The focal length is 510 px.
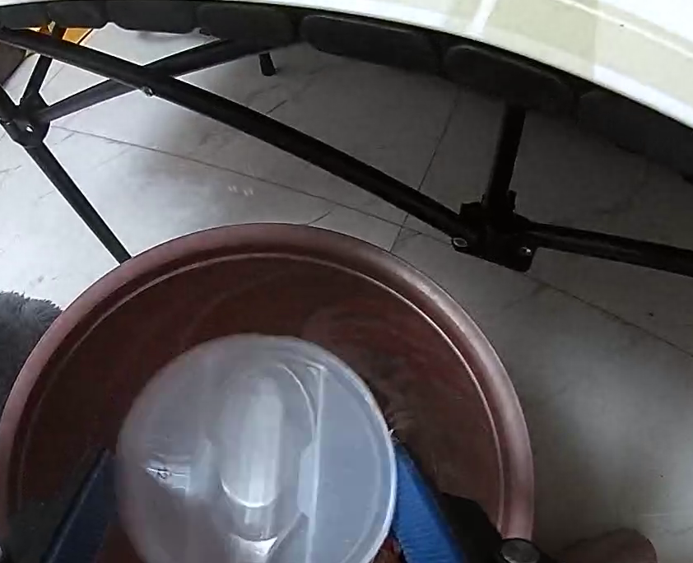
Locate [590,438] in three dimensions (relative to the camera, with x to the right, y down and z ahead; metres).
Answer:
(0.281, 0.165, 0.505)

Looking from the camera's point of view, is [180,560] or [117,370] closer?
[180,560]

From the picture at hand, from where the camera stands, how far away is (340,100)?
757mm

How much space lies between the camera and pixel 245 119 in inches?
9.80

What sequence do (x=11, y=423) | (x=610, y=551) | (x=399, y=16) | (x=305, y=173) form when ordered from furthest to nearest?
(x=305, y=173)
(x=610, y=551)
(x=11, y=423)
(x=399, y=16)

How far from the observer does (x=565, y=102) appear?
87 millimetres

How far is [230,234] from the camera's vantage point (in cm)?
25.3

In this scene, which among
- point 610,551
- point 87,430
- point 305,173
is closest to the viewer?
point 87,430

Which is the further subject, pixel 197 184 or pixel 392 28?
pixel 197 184

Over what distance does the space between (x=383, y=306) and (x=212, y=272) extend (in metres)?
0.091

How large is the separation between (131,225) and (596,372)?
64.6 centimetres

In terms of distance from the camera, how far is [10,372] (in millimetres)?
275

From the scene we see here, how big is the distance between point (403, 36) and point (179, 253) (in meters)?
0.188

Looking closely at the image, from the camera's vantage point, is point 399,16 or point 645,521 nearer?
point 399,16

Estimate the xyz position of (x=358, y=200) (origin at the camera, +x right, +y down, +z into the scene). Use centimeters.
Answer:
(1.7, -10.7, 67.0)

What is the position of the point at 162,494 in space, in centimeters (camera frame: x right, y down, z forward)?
(-4.4, 5.2, 11.1)

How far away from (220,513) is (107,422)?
0.214m

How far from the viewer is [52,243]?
677 millimetres

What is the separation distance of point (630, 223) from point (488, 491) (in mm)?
559

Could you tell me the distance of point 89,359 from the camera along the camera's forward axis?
0.252 m

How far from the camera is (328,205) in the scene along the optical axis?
66.9 centimetres

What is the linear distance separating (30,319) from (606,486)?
0.585m

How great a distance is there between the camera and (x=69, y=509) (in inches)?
2.96
